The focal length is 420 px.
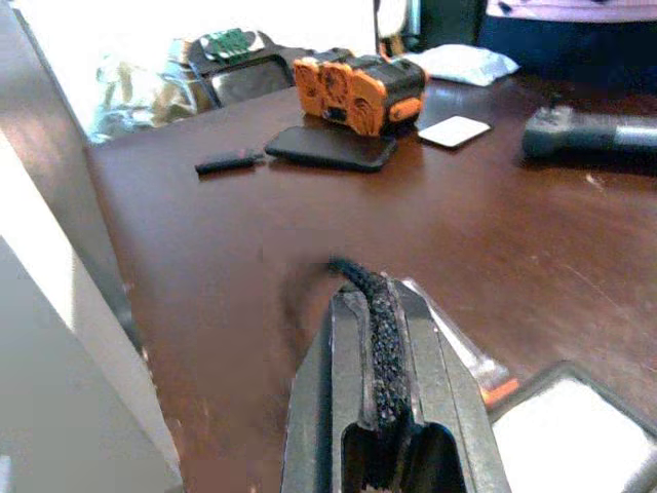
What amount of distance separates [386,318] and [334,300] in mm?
12

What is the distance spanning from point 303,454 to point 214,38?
1.742 metres

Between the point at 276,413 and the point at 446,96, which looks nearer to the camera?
the point at 276,413

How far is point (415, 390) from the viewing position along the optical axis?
0.233ft

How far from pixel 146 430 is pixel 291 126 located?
1.716ft

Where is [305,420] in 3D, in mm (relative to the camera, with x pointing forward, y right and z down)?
(69, -4, 30)

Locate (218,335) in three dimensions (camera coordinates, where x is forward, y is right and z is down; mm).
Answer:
(280, -75, 64)

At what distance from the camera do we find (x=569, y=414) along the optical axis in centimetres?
20.5

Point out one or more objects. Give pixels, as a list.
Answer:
- black cord (382, 319)

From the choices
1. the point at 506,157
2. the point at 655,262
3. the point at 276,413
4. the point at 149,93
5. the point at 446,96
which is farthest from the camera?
the point at 149,93

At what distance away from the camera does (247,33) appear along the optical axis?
64.03 inches

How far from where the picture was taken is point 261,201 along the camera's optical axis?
427 mm

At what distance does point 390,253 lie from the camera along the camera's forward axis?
33.5cm

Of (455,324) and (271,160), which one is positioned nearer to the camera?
(455,324)

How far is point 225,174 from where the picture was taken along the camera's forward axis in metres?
0.486

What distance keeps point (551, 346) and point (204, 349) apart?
214 millimetres

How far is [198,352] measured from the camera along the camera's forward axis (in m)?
0.270

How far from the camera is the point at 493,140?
1.592 ft
